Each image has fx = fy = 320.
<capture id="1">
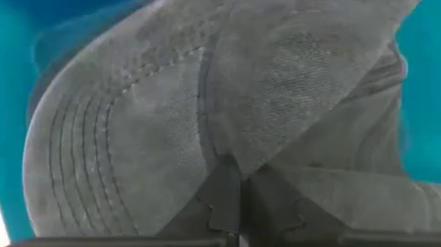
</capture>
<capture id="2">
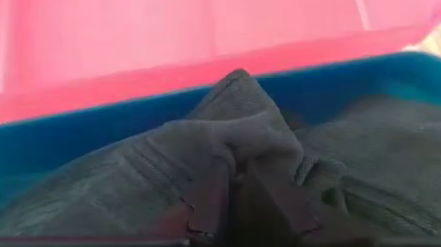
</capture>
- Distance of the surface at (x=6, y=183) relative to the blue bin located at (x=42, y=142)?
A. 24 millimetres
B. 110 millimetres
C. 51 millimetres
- C.
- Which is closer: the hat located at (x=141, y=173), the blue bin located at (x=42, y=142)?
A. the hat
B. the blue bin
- A.
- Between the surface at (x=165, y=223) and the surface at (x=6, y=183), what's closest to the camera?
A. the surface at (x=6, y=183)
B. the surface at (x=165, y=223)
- B.
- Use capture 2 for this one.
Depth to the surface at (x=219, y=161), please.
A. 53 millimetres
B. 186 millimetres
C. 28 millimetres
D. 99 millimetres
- D.
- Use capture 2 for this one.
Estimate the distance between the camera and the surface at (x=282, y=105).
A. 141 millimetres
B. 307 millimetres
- A.
